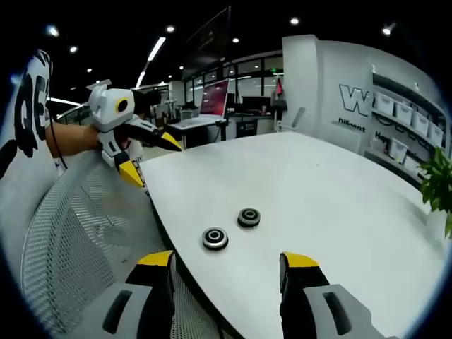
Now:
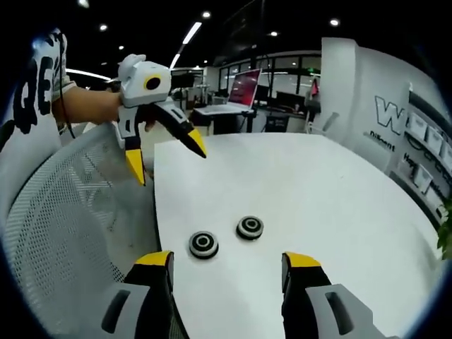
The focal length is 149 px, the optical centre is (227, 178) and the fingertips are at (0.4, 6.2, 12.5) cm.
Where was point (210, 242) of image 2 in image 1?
[221, 235]
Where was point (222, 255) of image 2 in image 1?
[232, 244]
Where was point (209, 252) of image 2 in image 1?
[221, 243]
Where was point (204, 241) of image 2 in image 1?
[215, 235]
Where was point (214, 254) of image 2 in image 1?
[225, 245]
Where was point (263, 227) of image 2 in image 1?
[260, 214]
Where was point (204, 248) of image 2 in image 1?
[216, 240]
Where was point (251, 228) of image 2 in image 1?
[250, 217]
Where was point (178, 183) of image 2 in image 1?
[172, 192]
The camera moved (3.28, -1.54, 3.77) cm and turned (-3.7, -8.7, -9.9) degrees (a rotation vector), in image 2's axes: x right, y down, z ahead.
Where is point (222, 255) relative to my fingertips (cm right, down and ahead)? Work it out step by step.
Match in image 1: (232, 244)
Lens distortion: small
With the camera's turn undone = (232, 244) rotated by (3.7, 8.7, 9.9) degrees = (244, 235)
Shift in x = 244 - 222 = 22 px
Pixels from centre = 244 - 227 = 17 px
Depth = (focal length * move right - pixels from centre * move ahead) / shift = (149 * 3.28 - 17 * 3.77) / 22 = (488.72 - 64.09) / 22 = 424.63 / 22 = 19.3 cm
Right of the camera: about -0.7 cm
Down from the camera: about 10.9 cm
From the fingertips = (right, down, depth) - fingertips = (-0.7, 10.9, 19.3) - (0.4, 6.2, 12.5) = (-1.1, 4.7, 6.8) cm
Between the fingers? no
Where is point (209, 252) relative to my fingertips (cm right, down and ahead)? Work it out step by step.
Match in image 1: (221, 243)
Lens distortion: small
With the camera's turn undone = (221, 243) rotated by (3.7, 8.7, 9.9) degrees = (233, 232)
Shift in x = 233 - 209 = 24 px
Pixels from centre = 233 - 227 = 6 px
Depth = (focal length * move right - pixels from centre * move ahead) / shift = (149 * 3.28 - 6 * 3.77) / 24 = (488.72 - 22.62) / 24 = 466.1 / 24 = 19.4 cm
Right of the camera: about -2.6 cm
Down from the camera: about 10.5 cm
From the fingertips = (right, down, depth) - fingertips = (-2.6, 10.5, 19.4) - (0.4, 6.2, 12.5) = (-3.0, 4.3, 6.9) cm
Between the fingers? no
